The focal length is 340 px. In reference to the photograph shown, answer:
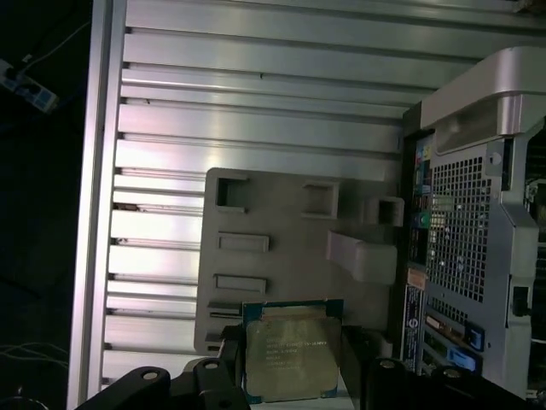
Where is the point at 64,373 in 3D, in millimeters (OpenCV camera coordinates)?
(-734, 578, 1174)

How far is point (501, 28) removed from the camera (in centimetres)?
38.7

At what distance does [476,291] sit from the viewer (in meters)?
0.255

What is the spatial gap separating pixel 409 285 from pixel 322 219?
0.388ft

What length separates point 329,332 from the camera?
14.7 centimetres

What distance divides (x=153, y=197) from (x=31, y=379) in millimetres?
1229

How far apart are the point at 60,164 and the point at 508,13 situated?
4.148 feet

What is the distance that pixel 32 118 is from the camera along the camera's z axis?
1.144 m

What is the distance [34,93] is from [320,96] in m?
1.161

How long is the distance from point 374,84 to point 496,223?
0.712 ft

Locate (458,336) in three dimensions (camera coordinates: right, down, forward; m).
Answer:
(0.150, 0.103, 0.270)

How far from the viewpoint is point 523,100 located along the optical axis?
0.725ft

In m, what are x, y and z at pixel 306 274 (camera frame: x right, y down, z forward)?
(0.038, 0.073, 0.377)

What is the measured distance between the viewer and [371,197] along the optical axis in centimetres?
35.2

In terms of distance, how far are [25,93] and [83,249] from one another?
1048mm

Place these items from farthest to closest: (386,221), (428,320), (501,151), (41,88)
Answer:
(41,88), (386,221), (428,320), (501,151)

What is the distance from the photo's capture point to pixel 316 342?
0.480ft

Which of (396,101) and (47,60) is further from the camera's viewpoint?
(47,60)

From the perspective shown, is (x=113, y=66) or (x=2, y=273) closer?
(x=113, y=66)

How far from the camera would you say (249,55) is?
37.9 cm

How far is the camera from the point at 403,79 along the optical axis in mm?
384

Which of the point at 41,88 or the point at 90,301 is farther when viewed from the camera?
the point at 41,88

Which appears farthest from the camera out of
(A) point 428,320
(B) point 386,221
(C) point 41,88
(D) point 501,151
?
(C) point 41,88
